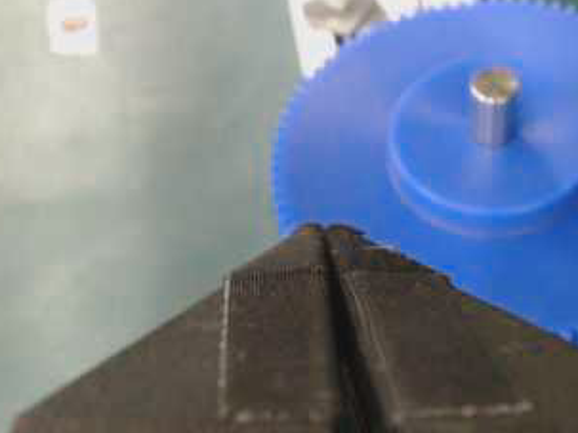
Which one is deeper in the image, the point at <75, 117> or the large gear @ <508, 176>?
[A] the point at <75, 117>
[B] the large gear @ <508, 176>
[A]
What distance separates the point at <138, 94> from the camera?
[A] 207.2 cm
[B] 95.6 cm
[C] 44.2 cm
[C]
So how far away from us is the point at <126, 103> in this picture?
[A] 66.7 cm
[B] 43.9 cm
[B]
